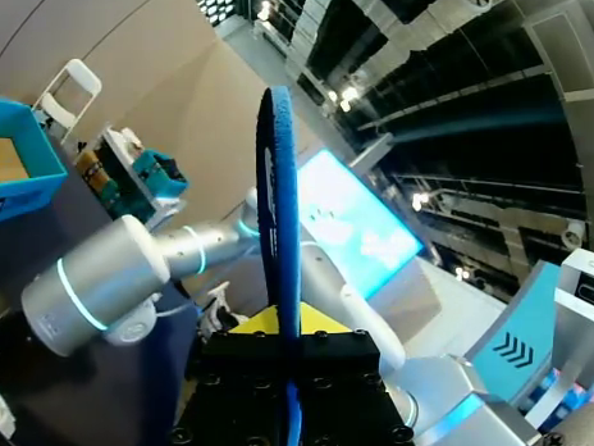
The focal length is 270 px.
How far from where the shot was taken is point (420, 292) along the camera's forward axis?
245.9 cm

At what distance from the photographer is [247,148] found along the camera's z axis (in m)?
2.25

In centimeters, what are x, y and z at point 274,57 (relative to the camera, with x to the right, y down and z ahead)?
(-80.6, -593.1, 841.4)

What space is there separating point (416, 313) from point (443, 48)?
5185 millimetres

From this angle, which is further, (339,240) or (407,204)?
(407,204)

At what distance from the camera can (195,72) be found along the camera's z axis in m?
2.13

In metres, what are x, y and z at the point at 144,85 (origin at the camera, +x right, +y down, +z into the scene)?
(-1.460, -1.274, 2.027)

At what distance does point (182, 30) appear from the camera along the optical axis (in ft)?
6.00

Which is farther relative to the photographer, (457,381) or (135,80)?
(135,80)

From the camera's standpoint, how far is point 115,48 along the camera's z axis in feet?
5.15

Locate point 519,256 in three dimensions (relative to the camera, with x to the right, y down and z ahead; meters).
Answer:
(7.046, 1.264, 6.443)

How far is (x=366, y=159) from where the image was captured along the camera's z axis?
8.18 metres

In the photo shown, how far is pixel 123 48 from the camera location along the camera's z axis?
1.62 m

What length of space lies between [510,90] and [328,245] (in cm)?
505.1

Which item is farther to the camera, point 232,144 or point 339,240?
point 232,144

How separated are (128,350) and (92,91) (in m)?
2.12

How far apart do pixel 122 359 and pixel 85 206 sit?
564mm

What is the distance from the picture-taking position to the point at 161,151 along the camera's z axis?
7.193 feet

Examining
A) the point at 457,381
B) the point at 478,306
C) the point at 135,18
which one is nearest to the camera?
the point at 457,381

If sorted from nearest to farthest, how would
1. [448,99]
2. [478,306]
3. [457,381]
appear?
[457,381] < [478,306] < [448,99]

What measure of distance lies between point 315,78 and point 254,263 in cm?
792.2

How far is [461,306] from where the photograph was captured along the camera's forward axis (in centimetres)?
253.3

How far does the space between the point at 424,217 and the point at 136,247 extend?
406.41 inches
